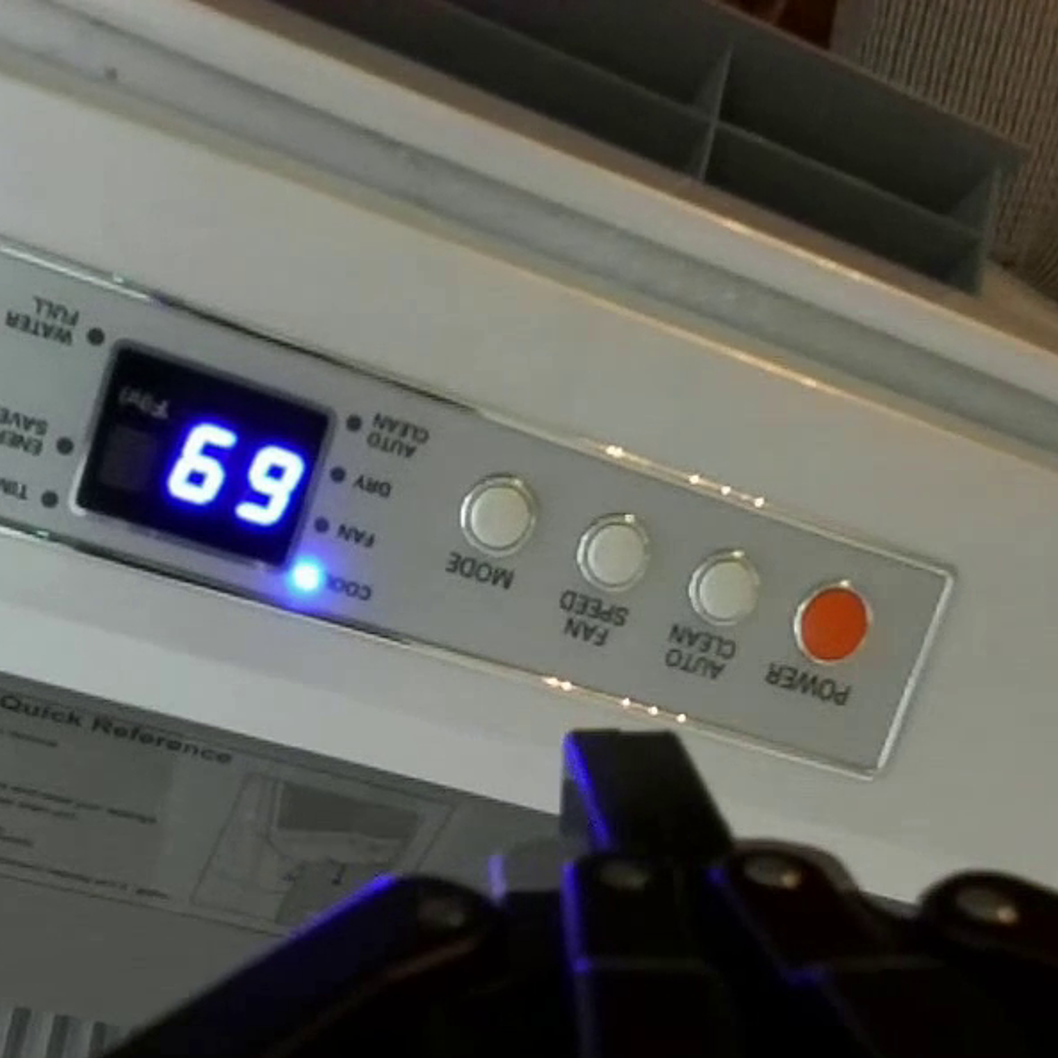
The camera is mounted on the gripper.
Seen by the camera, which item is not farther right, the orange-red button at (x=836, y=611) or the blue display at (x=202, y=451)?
the blue display
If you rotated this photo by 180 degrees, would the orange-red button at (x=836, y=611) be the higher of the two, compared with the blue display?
yes
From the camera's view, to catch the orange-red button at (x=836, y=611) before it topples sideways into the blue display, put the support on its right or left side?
left
